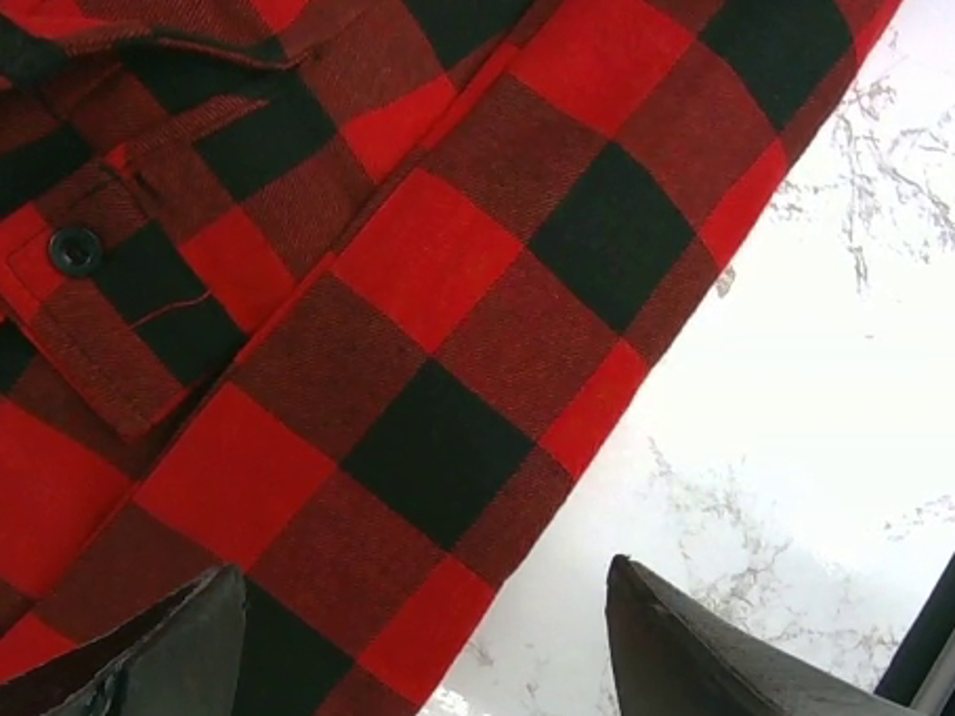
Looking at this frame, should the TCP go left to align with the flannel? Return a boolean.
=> true
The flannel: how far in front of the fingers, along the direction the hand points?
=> Approx. 9.5 cm.
